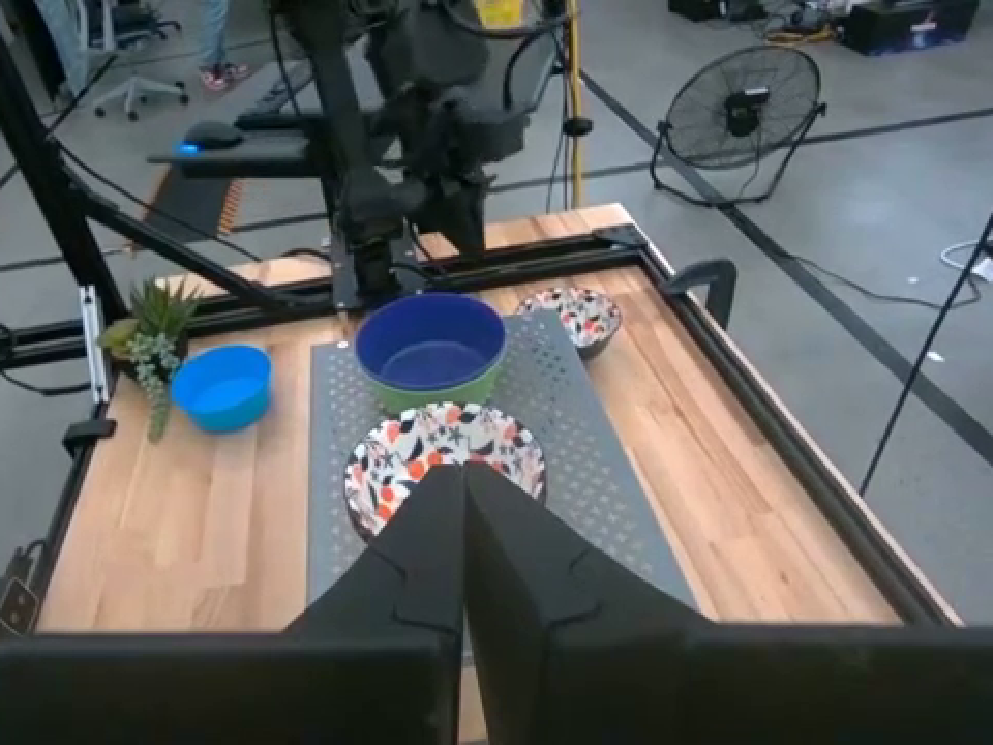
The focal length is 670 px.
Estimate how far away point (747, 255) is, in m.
2.433
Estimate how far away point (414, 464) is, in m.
0.430
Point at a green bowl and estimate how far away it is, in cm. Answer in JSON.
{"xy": [414, 400], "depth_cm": 48.3}
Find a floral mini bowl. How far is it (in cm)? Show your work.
Location: (441, 433)
Edges: (346, 483), (534, 441)
Apparent size = sqrt((534 - 346)^2 + (483 - 441)^2) = 193 px
True size: about 11.8 cm
Depth = focal length * true size / apparent size = 670 * 11.8 / 193 = 41.0 cm
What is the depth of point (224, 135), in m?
1.330
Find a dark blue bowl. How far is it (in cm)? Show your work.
Location: (429, 342)
Edges: (356, 342), (503, 342)
Apparent size = 503 - 356 = 147 px
True size: about 11.9 cm
Depth = focal length * true size / apparent size = 670 * 11.9 / 147 = 54.2 cm
